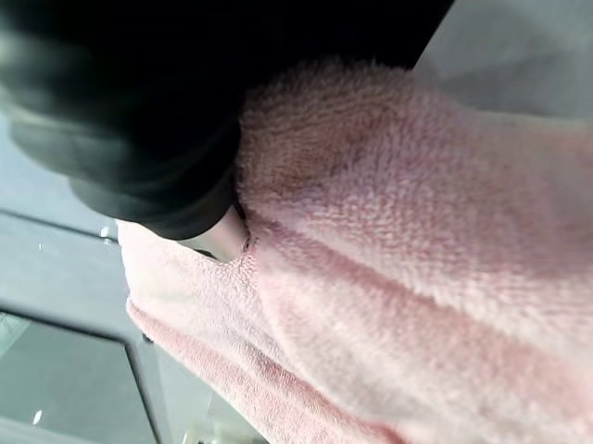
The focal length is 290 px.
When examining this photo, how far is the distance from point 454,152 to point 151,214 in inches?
3.79

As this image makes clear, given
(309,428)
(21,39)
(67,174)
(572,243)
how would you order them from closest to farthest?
(21,39), (67,174), (572,243), (309,428)

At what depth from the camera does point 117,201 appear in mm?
62

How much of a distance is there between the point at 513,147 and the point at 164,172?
115 mm

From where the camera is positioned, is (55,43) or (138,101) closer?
(55,43)

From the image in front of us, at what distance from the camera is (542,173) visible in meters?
0.103

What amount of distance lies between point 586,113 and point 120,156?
0.218 meters

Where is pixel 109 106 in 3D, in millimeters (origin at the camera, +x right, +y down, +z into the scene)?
(-33, -25, 57)

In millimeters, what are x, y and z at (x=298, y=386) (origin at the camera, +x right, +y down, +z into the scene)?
(7, 62, 120)

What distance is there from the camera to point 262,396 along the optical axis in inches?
5.44

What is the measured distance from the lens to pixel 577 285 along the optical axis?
105mm

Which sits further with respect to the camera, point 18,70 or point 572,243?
point 572,243

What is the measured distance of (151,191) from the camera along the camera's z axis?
0.213 ft

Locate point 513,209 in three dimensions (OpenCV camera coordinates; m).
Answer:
(0.082, -0.009, 0.103)

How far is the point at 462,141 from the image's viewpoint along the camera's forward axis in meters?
0.098

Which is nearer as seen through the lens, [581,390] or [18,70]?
[18,70]

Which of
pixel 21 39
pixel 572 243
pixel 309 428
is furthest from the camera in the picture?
pixel 309 428

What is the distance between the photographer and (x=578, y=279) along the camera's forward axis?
0.104 m

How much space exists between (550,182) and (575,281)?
3.8cm

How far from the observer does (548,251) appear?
105mm

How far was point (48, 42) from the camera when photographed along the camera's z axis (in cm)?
3.6

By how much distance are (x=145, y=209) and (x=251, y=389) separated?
111 mm
